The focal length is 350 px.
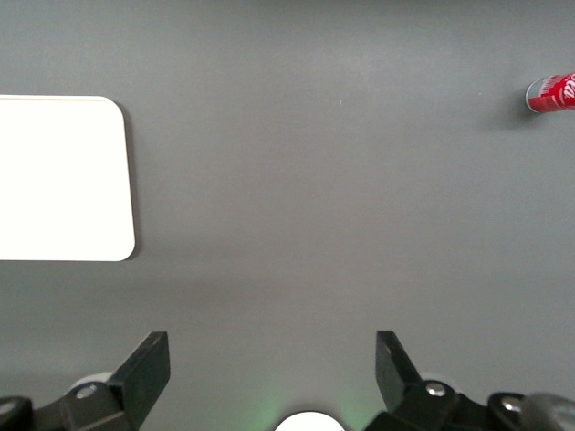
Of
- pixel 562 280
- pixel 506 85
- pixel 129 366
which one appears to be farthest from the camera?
pixel 562 280

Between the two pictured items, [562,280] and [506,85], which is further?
[562,280]

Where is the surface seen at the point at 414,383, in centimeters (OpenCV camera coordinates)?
(3.7, 4.9, 10.1)

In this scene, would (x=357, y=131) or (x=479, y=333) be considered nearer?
(x=357, y=131)

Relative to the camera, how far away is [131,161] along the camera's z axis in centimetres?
55.9

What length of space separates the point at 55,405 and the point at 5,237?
629 millimetres

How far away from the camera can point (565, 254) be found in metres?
0.596

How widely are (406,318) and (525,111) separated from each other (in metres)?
0.389

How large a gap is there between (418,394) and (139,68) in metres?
0.576

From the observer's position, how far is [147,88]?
53.7 cm

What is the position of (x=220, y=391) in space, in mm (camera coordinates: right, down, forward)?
(-124, 325, 647)

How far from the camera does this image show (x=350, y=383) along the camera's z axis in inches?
25.43

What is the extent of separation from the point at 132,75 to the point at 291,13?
0.256m

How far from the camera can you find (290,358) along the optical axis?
634 mm

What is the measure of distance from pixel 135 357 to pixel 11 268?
63.4cm

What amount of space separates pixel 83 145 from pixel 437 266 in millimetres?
613

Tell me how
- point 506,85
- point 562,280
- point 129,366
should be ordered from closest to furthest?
point 129,366
point 506,85
point 562,280

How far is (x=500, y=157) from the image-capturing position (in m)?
0.561

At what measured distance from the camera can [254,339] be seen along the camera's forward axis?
62.4cm

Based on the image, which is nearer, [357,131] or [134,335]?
[357,131]

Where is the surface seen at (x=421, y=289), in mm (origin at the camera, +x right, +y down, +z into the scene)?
(232, 129, 606)

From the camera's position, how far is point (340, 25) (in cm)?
51.9

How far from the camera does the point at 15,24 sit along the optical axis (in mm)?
517
